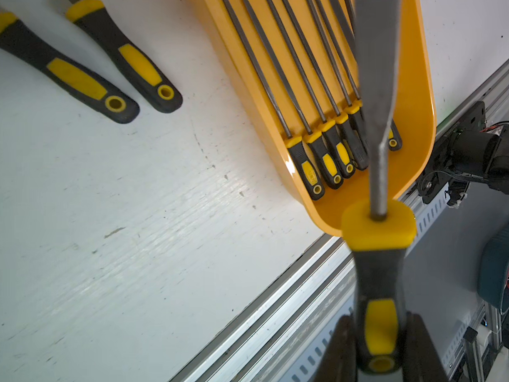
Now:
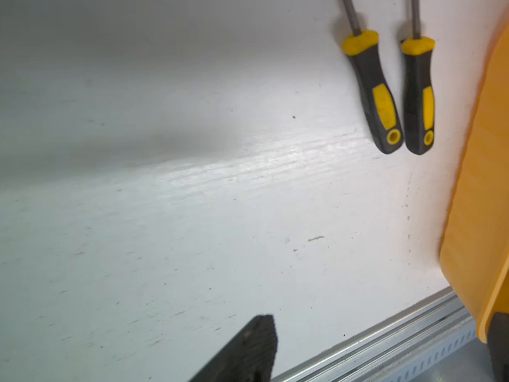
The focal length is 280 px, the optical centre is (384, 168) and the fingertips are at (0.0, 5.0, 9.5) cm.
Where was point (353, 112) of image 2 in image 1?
[62, 100]
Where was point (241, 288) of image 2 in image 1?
[48, 310]
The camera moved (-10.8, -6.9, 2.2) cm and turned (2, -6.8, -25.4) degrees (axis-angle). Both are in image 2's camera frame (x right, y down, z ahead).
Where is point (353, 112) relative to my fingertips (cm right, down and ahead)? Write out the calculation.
In image 1: (62, 100)
Lens distortion: small
With the camera's turn undone = (62, 100) rotated by (-2, 6.8, 25.4) degrees = (182, 8)
Parallax in x = 182 - 353 = -171 px
Pixels from centre = 182 - 384 = -202 px
Depth = (focal length × move right - pixels from centre × move ahead) / parallax = (280 × (-10.8) - (-202) × 2.2) / (-171) = (-3024 - (-444.4)) / (-171) = -2579.6 / (-171) = 15.1 cm
Right of the camera ≈ -1.7 cm
Down from the camera ≈ -2.8 cm
Offset = (right, down, depth) - fingertips = (-1.7, -2.8, 15.1) - (0.0, 5.0, 9.5) = (-1.7, -7.8, 5.6) cm
Would closing now pinch that exact spot? no
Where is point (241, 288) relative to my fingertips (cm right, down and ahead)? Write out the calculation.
In image 1: (48, 310)
Lens distortion: small
With the camera's turn undone = (48, 310) rotated by (-2, 6.8, 25.4) degrees = (91, 170)
Parallax in x = 91 - 241 = -150 px
Pixels from centre = 91 - 384 = -293 px
Depth = (focal length × move right - pixels from centre × move ahead) / parallax = (280 × (-10.8) - (-293) × 2.2) / (-150) = (-3024 - (-644.6)) / (-150) = -2379.4 / (-150) = 15.9 cm
Right of the camera ≈ -8.1 cm
Down from the camera ≈ 6.4 cm
Offset = (right, down, depth) - fingertips = (-8.1, 6.4, 15.9) - (0.0, 5.0, 9.5) = (-8.1, 1.4, 6.4) cm
Would closing now pinch that exact spot? no
